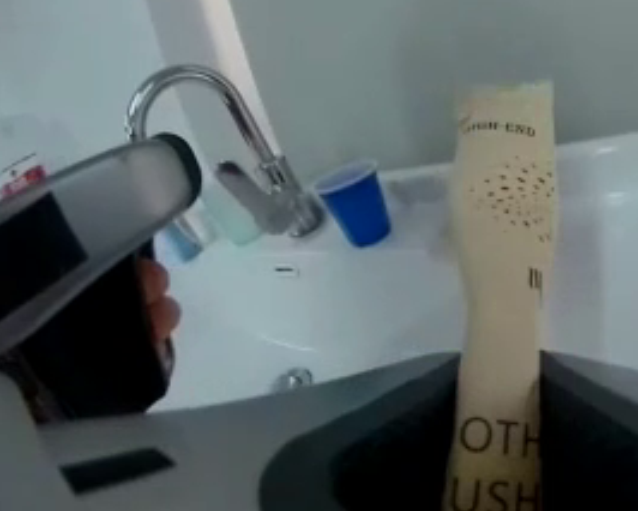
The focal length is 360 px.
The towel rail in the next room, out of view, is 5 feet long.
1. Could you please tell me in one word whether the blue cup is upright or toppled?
Upright
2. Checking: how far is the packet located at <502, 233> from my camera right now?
It's about 9.8 centimeters away.
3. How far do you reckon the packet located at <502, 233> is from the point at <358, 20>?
Roughly 58.2 centimeters in a straight line.
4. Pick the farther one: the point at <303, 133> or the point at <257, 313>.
I think the point at <303, 133>.
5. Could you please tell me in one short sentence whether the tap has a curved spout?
Yes, the tap has a curved spout.
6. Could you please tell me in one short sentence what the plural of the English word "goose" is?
The plural of "goose" is "geese".
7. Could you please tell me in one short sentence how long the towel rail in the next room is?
The towel rail in the next room is 5 feet long.
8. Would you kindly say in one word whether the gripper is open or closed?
Closed
